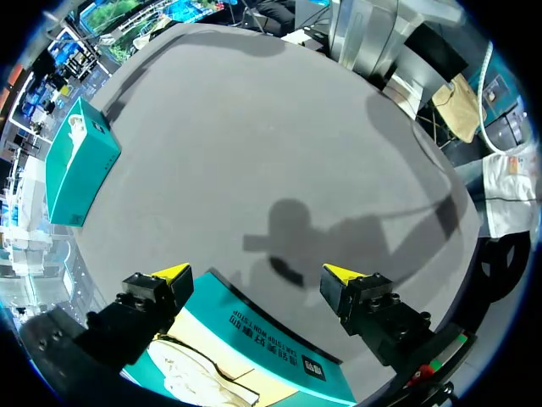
- Between the spot at (174, 281) and the spot at (170, 214), which is further from where the shot was taken?
= spot at (170, 214)
- Which is the more faraway one, the spot at (119, 144) or the spot at (299, 207)?
= spot at (119, 144)
- In this image, which is closer: the spot at (279, 333) or the spot at (200, 305)?
= spot at (200, 305)
- Compute the depth of the spot at (194, 86) in camera coordinates. Give it in m. Just the number.
= 0.382
